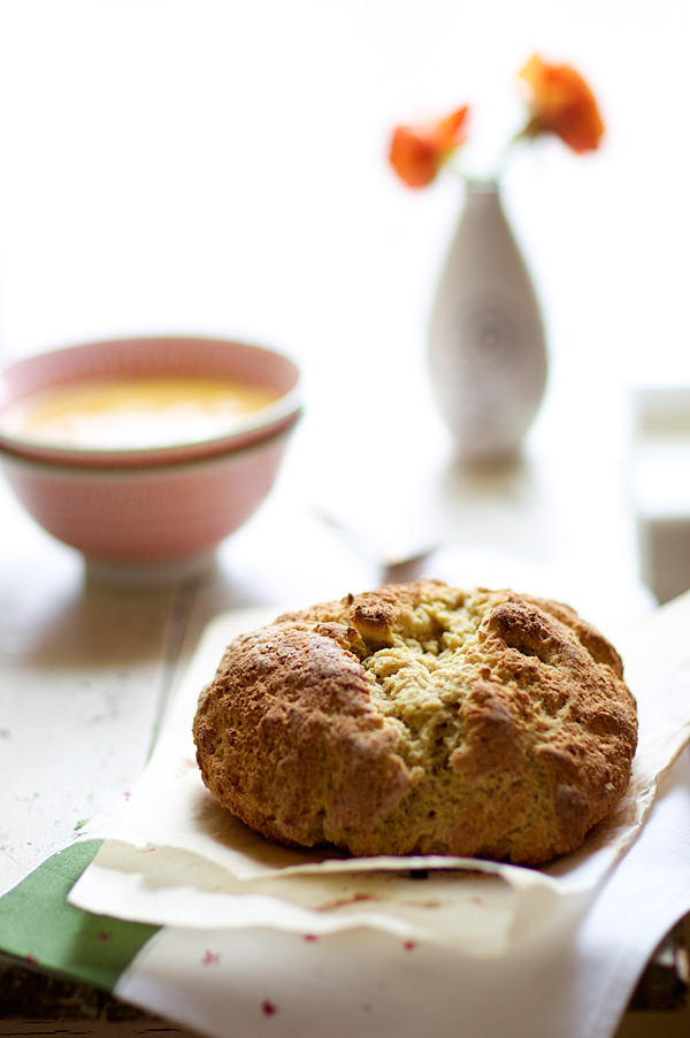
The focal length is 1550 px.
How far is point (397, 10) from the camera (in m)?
1.13
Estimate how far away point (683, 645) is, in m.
0.69
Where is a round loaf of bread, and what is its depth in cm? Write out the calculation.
Position in the image: (422, 725)
Opposite edges: (194, 725), (636, 725)
Size in pixels = 636 - 194 = 442 px
Actual size ≈ 17.3 cm
Distance = focal length * actual size / size in pixels = 1550 * 17.3 / 442 = 60.7 cm
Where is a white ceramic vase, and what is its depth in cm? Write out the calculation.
Position in the image: (485, 335)
Opposite edges: (483, 181), (490, 461)
Size in pixels = sqrt((490 - 483)^2 + (461 - 181)^2) = 280 px
Actual size ≈ 16.6 cm
Distance = focal length * actual size / size in pixels = 1550 * 16.6 / 280 = 91.9 cm
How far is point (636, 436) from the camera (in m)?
0.97
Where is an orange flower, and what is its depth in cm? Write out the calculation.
Position in the image: (561, 105)
Opposite edges: (528, 61), (593, 150)
Size in pixels = sqrt((593 - 528)^2 + (150 - 61)^2) = 110 px
Actual size ≈ 6.2 cm
Distance = focal length * actual size / size in pixels = 1550 * 6.2 / 110 = 87.4 cm
